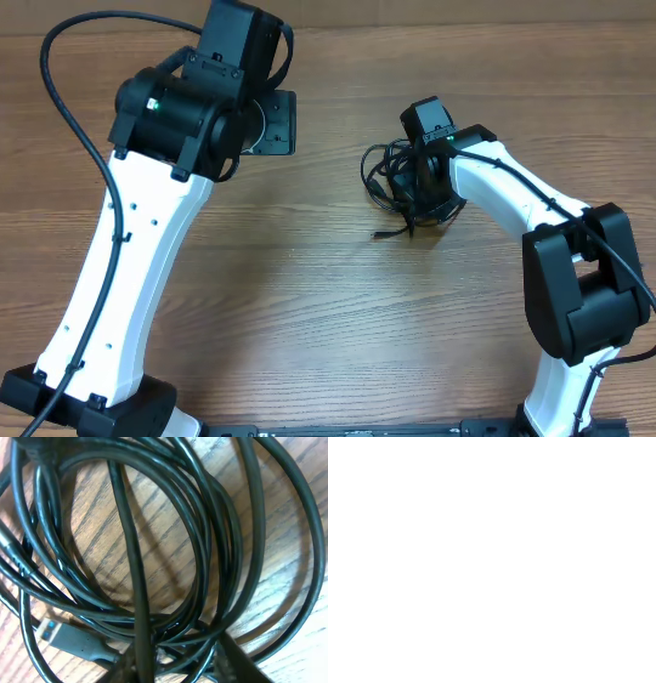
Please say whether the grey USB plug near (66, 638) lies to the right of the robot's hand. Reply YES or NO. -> NO
